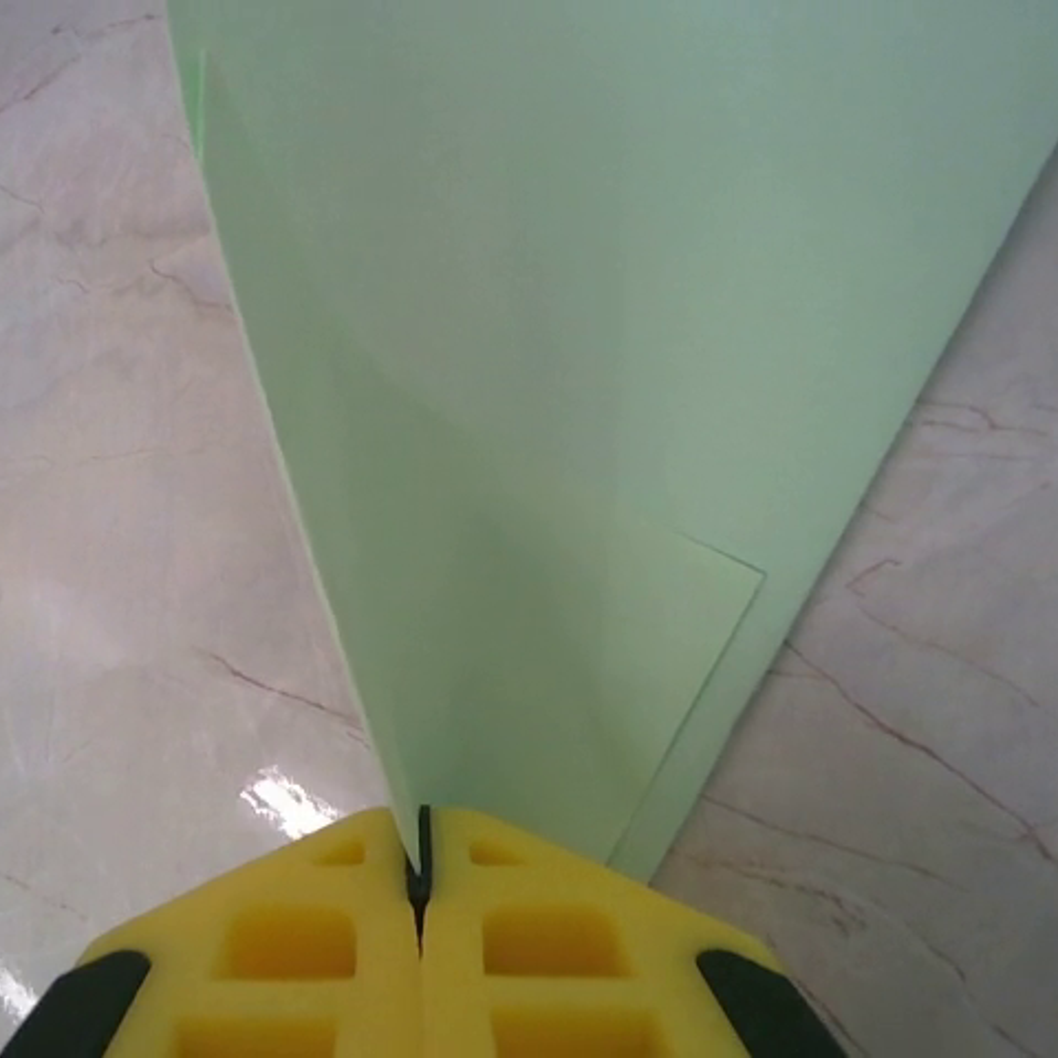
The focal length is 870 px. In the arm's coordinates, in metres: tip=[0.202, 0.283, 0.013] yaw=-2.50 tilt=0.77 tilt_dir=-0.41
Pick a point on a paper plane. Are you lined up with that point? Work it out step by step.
Paper plane: pixel (596, 397)
Going straight down, the gripper lands at: (442, 851)
Gap right in the picture ≈ 0.022 m
Gap up in the picture ≈ 0.049 m
Picture right, in the arm's axes = (cos(yaw), sin(yaw)) = (cos(-2.50), sin(-2.50)) = (-0.801, -0.598)
Picture up, in the arm's axes = (-sin(yaw), cos(yaw)) = (0.598, -0.801)
Move = gap right × picture right + gap up × picture up = 0.022 × (-0.801, -0.598) + 0.049 × (0.598, -0.801) = (0.012, -0.052) m
New position = tip + move = (0.202, 0.283) + (0.012, -0.052) = (0.214, 0.231) m
Length of the move = √(0.012² + (-0.052)²) = 0.053 m
Lined up (within 0.02 m)? 0.053 ≥ 0.02, so no
